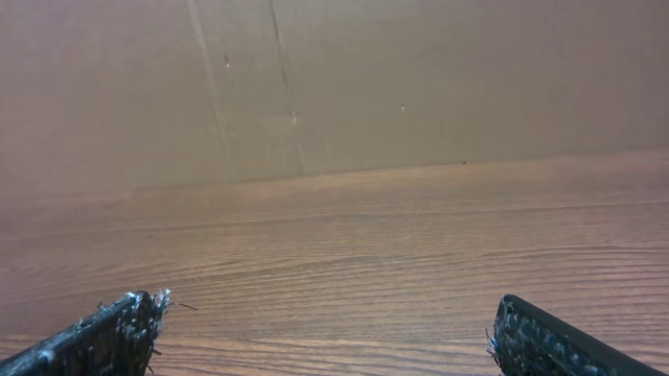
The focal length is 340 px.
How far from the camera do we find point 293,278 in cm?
39.1

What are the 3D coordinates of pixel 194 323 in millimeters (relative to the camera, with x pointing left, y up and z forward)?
(142, -143, 351)

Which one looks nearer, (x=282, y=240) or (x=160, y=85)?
(x=282, y=240)

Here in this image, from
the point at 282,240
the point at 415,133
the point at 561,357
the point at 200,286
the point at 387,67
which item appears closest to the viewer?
the point at 561,357

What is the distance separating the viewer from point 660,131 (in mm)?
542

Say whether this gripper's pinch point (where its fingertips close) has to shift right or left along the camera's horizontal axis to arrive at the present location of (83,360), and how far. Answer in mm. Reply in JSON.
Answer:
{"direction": "left", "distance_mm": 50}

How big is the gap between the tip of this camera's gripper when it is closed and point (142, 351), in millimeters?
50

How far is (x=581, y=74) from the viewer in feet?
1.72

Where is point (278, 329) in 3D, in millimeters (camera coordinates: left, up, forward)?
(51, -139, 328)

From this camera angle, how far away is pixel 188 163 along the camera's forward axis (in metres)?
0.68

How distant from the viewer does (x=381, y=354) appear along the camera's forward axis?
287 mm

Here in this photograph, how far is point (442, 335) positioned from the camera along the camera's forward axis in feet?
0.96

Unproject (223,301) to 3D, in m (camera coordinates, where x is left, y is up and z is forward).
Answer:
(0.120, -0.128, 0.374)

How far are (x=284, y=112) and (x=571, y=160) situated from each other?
19.32 inches

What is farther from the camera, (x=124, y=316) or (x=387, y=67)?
(x=387, y=67)

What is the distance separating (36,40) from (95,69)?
116mm

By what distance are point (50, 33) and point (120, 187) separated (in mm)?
309

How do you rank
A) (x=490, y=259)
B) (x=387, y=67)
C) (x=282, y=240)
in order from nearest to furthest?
(x=490, y=259), (x=282, y=240), (x=387, y=67)

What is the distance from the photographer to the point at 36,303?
42.0 centimetres

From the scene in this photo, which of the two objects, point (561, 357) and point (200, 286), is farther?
point (200, 286)

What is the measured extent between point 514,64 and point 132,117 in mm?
692

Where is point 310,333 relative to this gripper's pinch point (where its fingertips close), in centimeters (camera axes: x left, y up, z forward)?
(1.9, -10.4, 22.2)

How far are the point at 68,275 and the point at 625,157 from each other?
85.5 cm

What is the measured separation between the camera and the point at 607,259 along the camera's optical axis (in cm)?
34.4

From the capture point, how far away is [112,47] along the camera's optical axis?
60.5 centimetres

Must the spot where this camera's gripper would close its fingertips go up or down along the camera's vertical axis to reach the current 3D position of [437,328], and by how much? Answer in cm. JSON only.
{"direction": "down", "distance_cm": 9.3}

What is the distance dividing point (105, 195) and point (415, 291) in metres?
0.69
